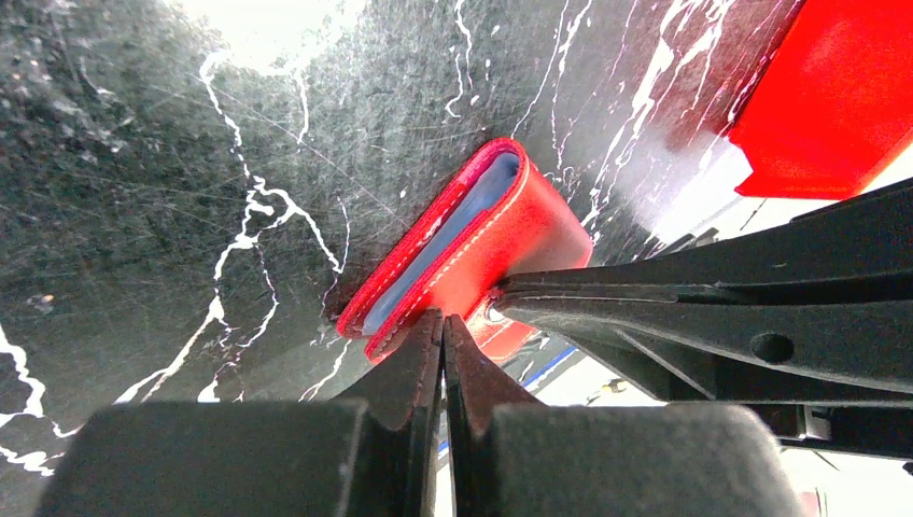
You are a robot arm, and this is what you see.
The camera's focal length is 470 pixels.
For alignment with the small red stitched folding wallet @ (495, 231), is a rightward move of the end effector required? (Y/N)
Y
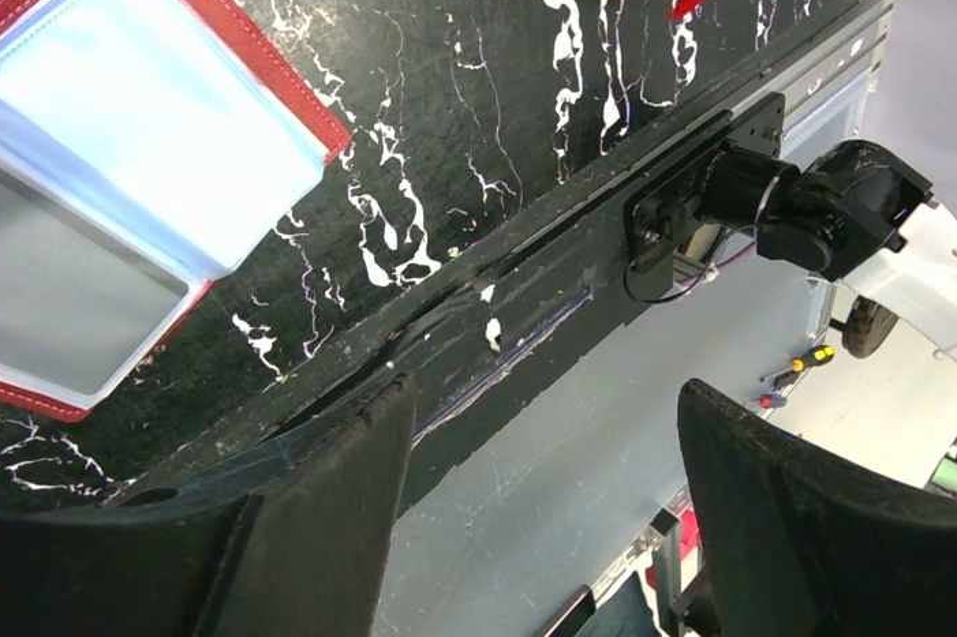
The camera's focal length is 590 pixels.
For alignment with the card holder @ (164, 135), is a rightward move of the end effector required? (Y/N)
N
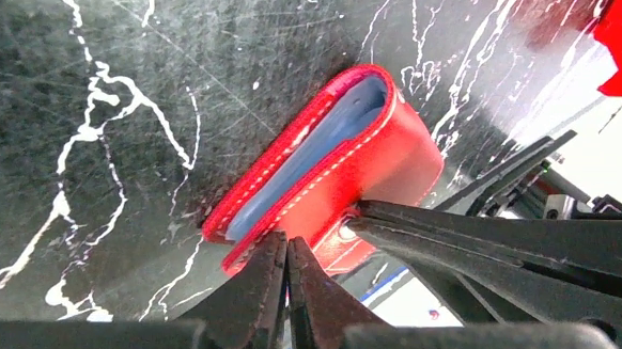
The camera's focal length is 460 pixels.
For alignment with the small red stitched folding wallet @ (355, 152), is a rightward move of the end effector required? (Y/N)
Y
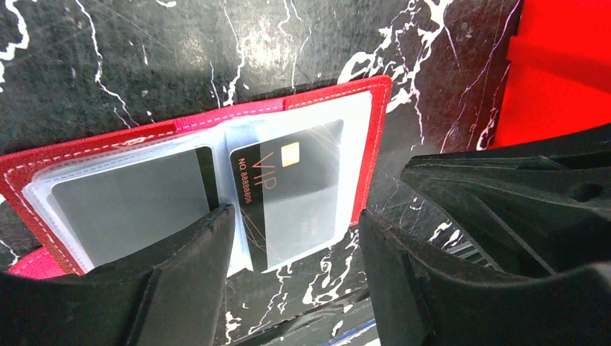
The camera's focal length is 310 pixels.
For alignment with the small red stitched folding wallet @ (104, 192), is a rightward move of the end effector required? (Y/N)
N
